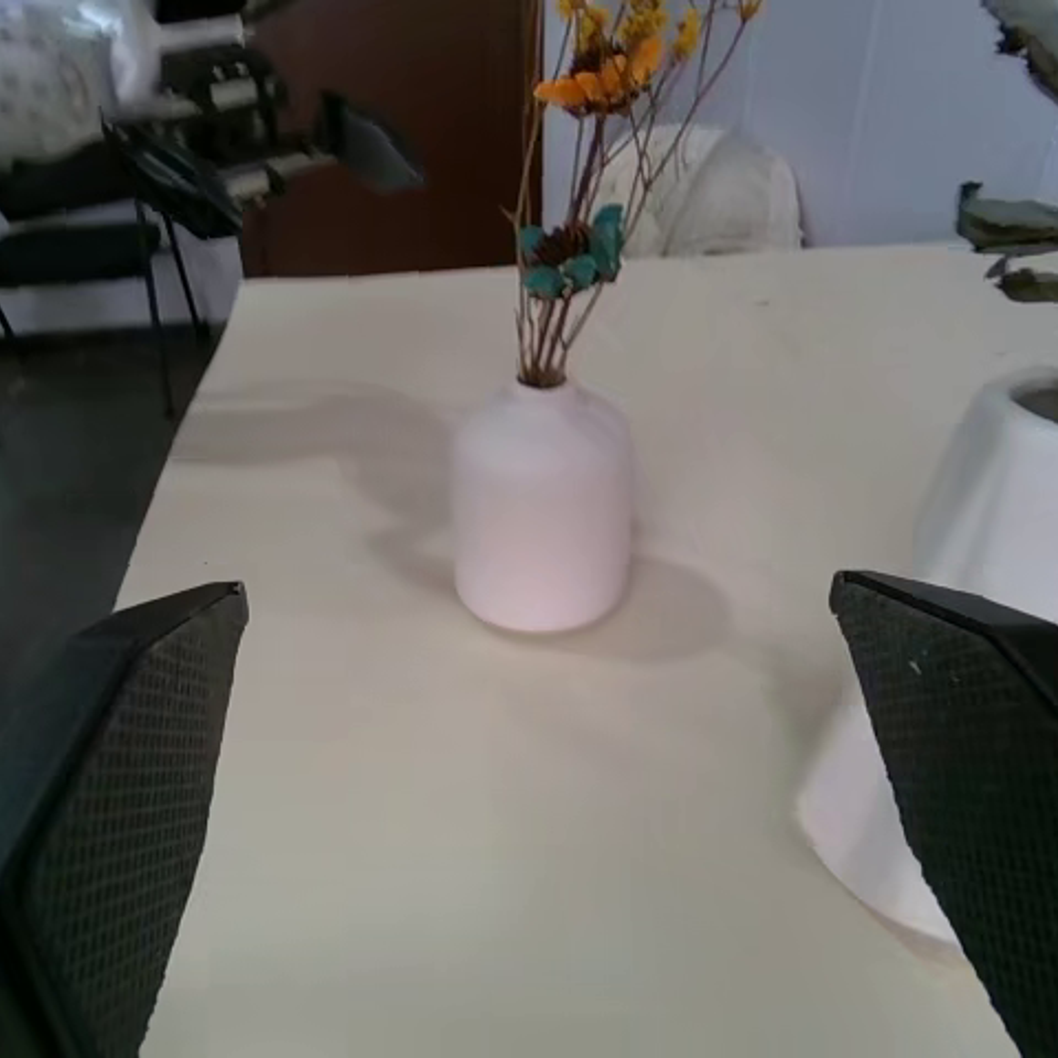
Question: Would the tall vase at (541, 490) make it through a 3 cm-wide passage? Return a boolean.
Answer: False

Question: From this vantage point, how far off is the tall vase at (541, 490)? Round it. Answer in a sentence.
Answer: The tall vase at (541, 490) appears at a camera distance of 31 cm.

